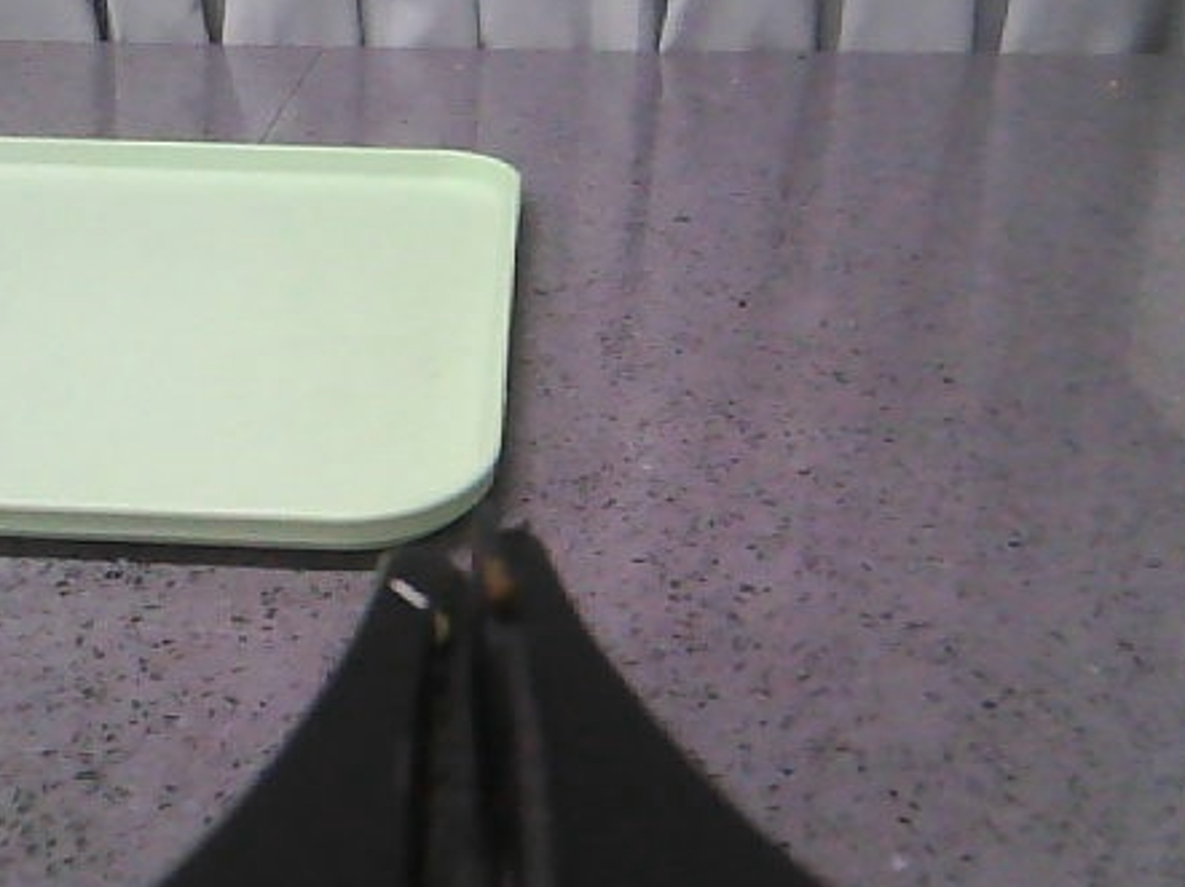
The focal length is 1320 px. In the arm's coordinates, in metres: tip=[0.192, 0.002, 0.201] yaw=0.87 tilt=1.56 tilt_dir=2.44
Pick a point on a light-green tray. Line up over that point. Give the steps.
Light-green tray: pixel (22, 325)
Spot straight below the gripper: below the picture
Gap right in the picture ~ -0.133 m
Gap up in the picture ~ 0.267 m
Picture right, in the arm's axes = (cos(yaw), sin(yaw)) = (cos(0.87), sin(0.87)) = (0.645, 0.764)
Picture up, in the arm's axes = (-sin(yaw), cos(yaw)) = (-0.764, 0.645)
Move = gap right * picture right + gap up * picture up = -0.133 * (0.645, 0.764) + 0.267 * (-0.764, 0.645) = (-0.290, 0.071) m
New position = tip + move = (0.192, 0.002) + (-0.290, 0.071) = (-0.098, 0.073) m
Length of the move = sqrt((-0.290)**2 + 0.071**2) = 0.299 m
Lined up before the move (within 0.02 m)? 0.299 >= 0.02, so no
